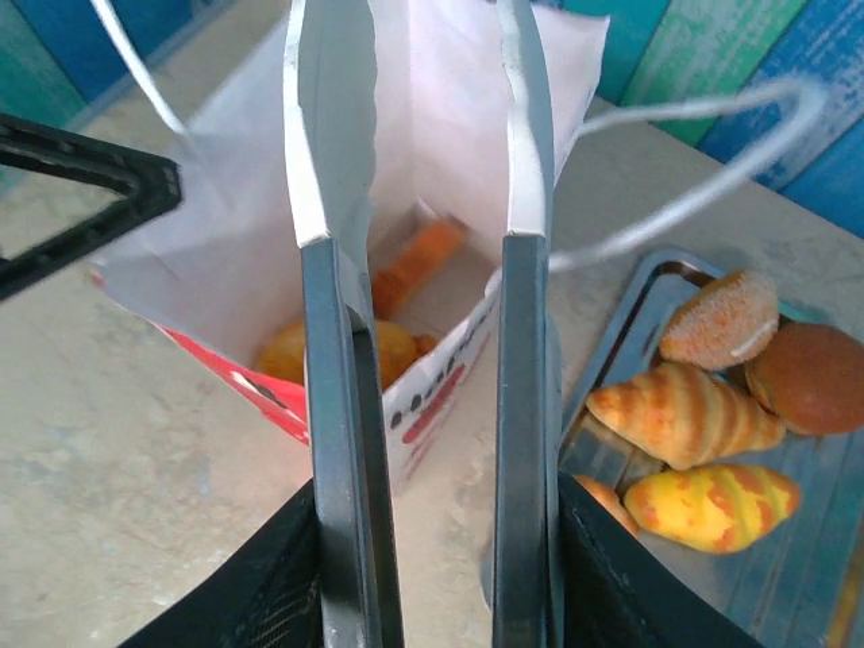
Q1. Suppose another picture is butted against this photo's left edge. Is the yellow-orange pastry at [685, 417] nearer that shared border than the opposite edge?
A1. no

Q2. To drag the yellow-orange pastry toward the centre of the photo, which way should it be pulled, left or right?
A2. left

Q3. Which of right or left would make the claim 'the sugared bun at [724, 327] isn't on the gripper's ___' a lie, judging by the camera view?
A3. right

